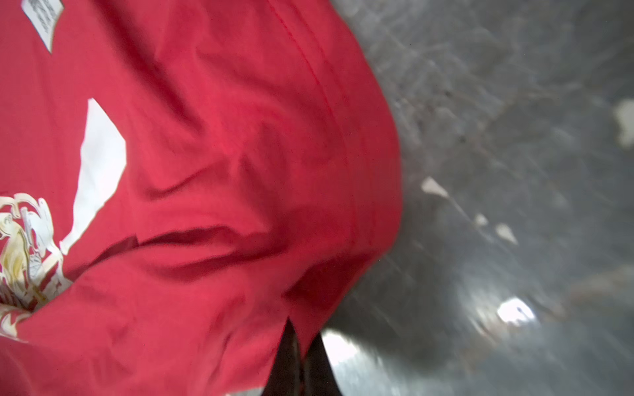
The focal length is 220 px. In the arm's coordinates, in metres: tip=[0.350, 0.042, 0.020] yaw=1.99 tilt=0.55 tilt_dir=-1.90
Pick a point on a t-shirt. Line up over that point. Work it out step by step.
T-shirt: at (205, 172)
Spot straight below the gripper: (307, 316)
Offset right in the image ≈ -0.045 m
Offset up in the image ≈ 0.061 m
Image right, in the arm's axes = (cos(yaw), sin(yaw)) = (cos(1.99), sin(1.99)) = (-0.407, 0.913)
Image up, in the arm's axes = (-sin(yaw), cos(yaw)) = (-0.913, -0.407)
Move = offset right × image right + offset up × image up = -0.045 × (-0.407, 0.913) + 0.061 × (-0.913, -0.407) = (-0.037, -0.066) m
Target = tip + move = (0.350, 0.042) + (-0.037, -0.066) = (0.313, -0.024) m
Length of the move = √((-0.037)² + (-0.066)²) = 0.076 m
Already lined up (within 0.02 m)? 0.076 ≥ 0.02, so no
